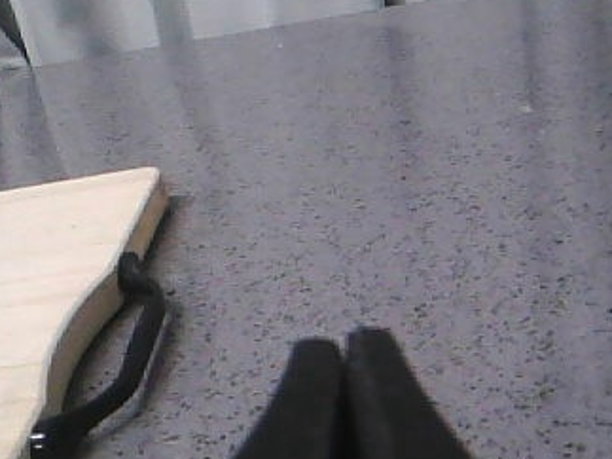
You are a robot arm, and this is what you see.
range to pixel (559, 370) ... 10.8 inches
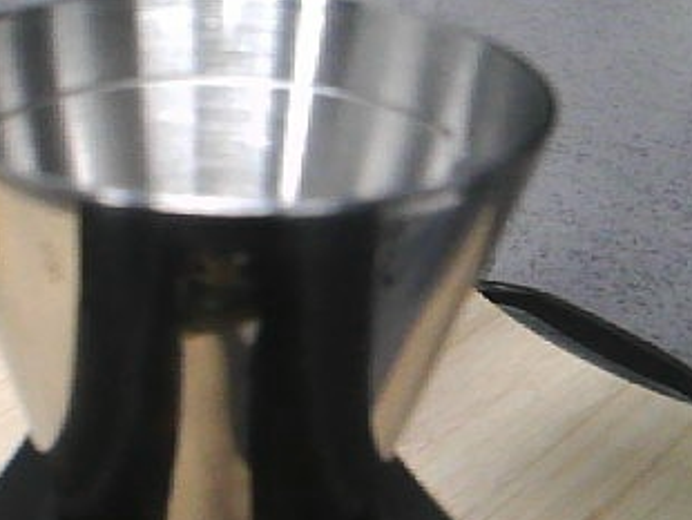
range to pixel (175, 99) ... 4.0 inches
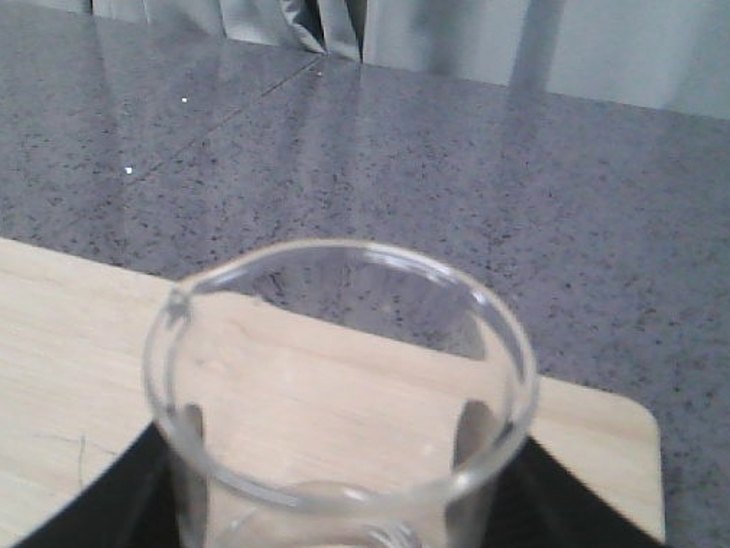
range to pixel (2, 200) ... 11.6 inches
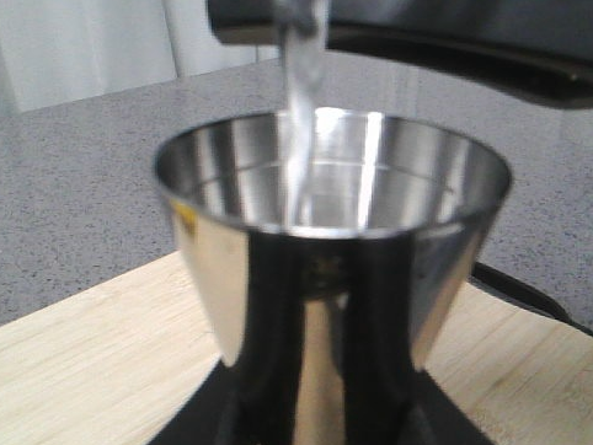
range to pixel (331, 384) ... 3.0 inches
